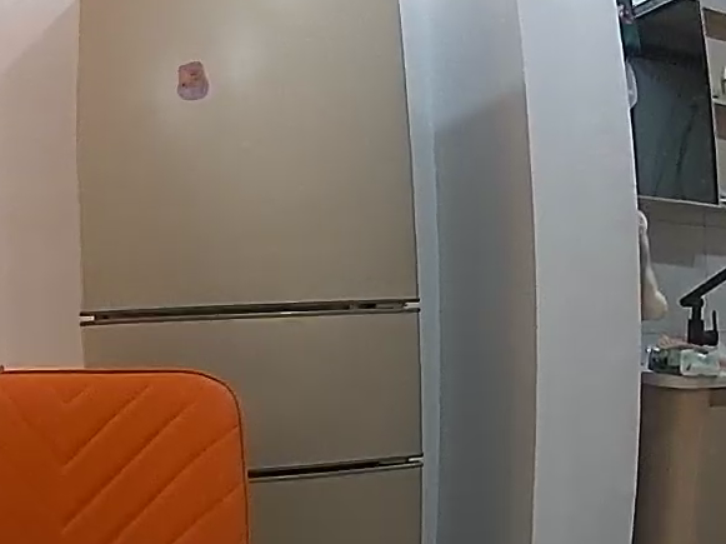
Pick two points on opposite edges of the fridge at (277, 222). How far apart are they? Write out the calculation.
Actual span: about 51.9 cm
Endpoints: (81, 227), (414, 220)
Span in the image = sqrt((414 - 81)^2 + (227 - 220)^2) = 333 px
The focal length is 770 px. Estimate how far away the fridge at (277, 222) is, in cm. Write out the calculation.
Depth = focal length * actual span / span in the image = 770 * 51.9 / 333 = 120.0 cm
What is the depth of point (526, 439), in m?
1.39
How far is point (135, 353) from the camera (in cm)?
113.0
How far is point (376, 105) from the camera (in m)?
1.17
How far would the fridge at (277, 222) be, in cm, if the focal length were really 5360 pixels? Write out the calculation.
Depth = focal length * actual span / span in the image = 5360 * 51.9 / 333 = 835.4 cm
